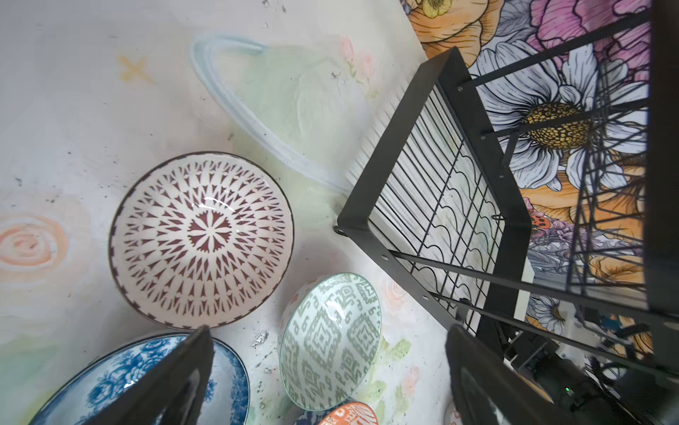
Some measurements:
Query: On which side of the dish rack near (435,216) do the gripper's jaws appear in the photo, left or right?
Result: Left
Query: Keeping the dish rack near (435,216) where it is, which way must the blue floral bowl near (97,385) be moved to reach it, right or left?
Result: Right
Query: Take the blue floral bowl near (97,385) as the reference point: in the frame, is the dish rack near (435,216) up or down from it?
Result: Up
